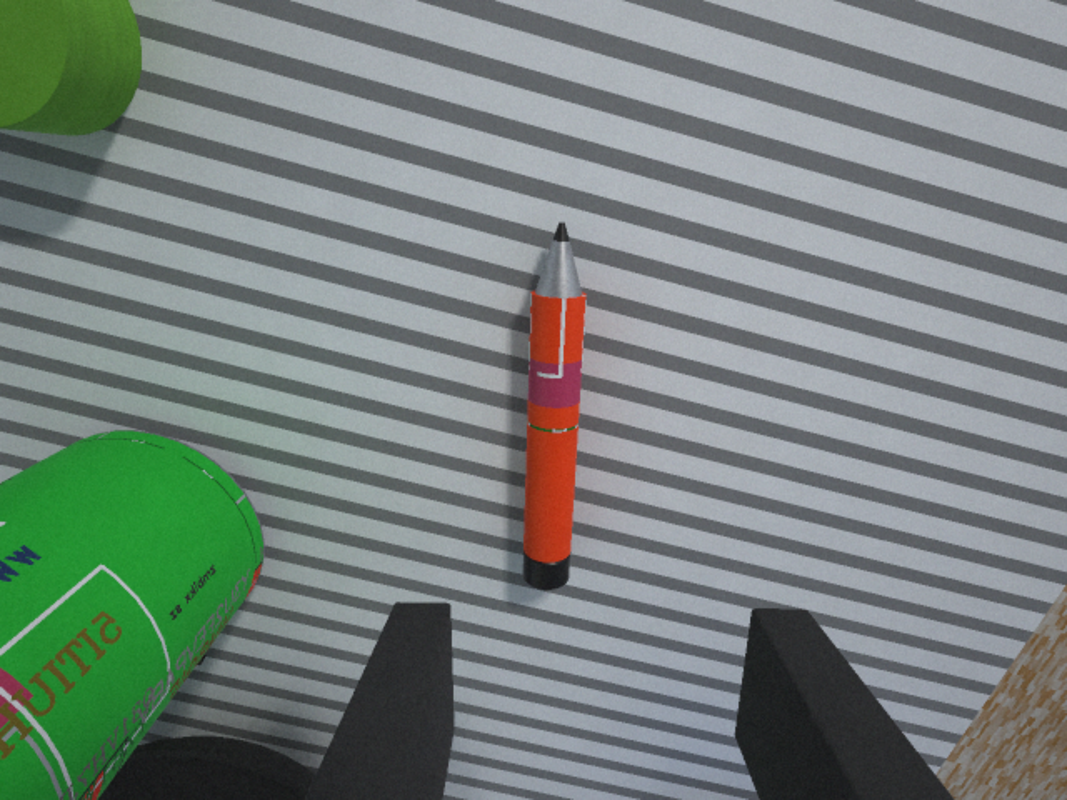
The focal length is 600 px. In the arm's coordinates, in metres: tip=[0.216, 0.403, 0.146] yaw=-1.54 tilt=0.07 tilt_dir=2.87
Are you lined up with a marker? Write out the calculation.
Marker: pixel (552, 415)
Going straight down, the gripper lands at: (575, 435)
Error right in the image ≈ -0.007 m
Error up in the image ≈ 0.008 m
Image right, in the arm's axes = (cos(yaw), sin(yaw)) = (cos(-1.54), sin(-1.54)) = (0.031, -1.000)
Image up, in the arm's axes = (-sin(yaw), cos(yaw)) = (1.000, 0.031)
Move = error right * image right + error up * image up = -0.007 * (0.031, -1.000) + 0.008 * (1.000, 0.031) = (0.008, 0.007) m
Target = tip + move = (0.216, 0.403) + (0.008, 0.007) = (0.224, 0.410) m
Distance to move = sqrt(0.008^2 + 0.007^2) = 0.011 m
Lined up (within 0.02 m)? 0.011 < 0.02, so yes
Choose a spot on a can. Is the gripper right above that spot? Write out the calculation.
Can: pixel (110, 600)
Going straight down, the gripper lands at: (575, 435)
Error right in the image ≈ -0.107 m
Error up in the image ≈ -0.021 m
Image right, in the arm's axes = (cos(yaw), sin(yaw)) = (cos(-1.54), sin(-1.54)) = (0.031, -1.000)
Image up, in the arm's axes = (-sin(yaw), cos(yaw)) = (1.000, 0.031)
Move = error right * image right + error up * image up = -0.107 * (0.031, -1.000) + (-0.021) * (1.000, 0.031) = (-0.024, 0.106) m
Target = tip + move = (0.216, 0.403) + (-0.024, 0.106) = (0.192, 0.509) m
Distance to move = sqrt((-0.024)^2 + 0.106^2) = 0.109 m
Lined up (within 0.02 m)? 0.109 >= 0.02, so no
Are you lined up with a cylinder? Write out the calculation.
Cylinder: pixel (67, 64)
Going straight down, the gripper lands at: (575, 435)
Error right in the image ≈ -0.116 m
Error up in the image ≈ 0.094 m
Image right, in the arm's axes = (cos(yaw), sin(yaw)) = (cos(-1.54), sin(-1.54)) = (0.031, -1.000)
Image up, in the arm's axes = (-sin(yaw), cos(yaw)) = (1.000, 0.031)
Move = error right * image right + error up * image up = -0.116 * (0.031, -1.000) + 0.094 * (1.000, 0.031) = (0.090, 0.119) m
Target = tip + move = (0.216, 0.403) + (0.090, 0.119) = (0.306, 0.522) m
Distance to move = sqrt(0.090^2 + 0.119^2) = 0.149 m
Lined up (within 0.02 m)? 0.149 >= 0.02, so no
